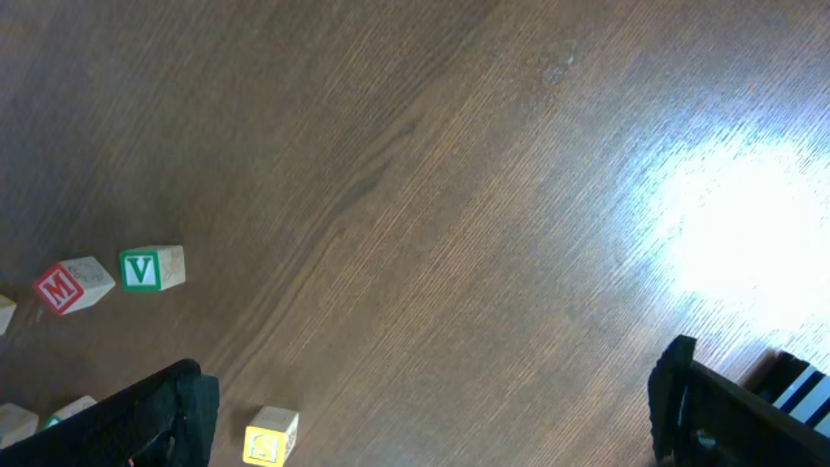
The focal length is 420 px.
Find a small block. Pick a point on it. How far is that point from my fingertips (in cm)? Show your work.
Where the fingertips would meet: at (410, 387), depth ≈ 9.5 cm
Small block: at (272, 428), depth ≈ 31.4 cm
Forward = object depth − fingertip depth = 31.4 − 9.5 = 21.9 cm
Right of the fingertips ≈ -10.3 cm
Down from the fingertips ≈ 11.2 cm
Straight-line distance = √(forward² + right² + down²) = √(21.9² + (-10.3)² + 11.2²) = 26.7 cm
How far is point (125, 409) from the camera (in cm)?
6.9
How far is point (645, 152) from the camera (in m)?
0.30
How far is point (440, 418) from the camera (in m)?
0.33
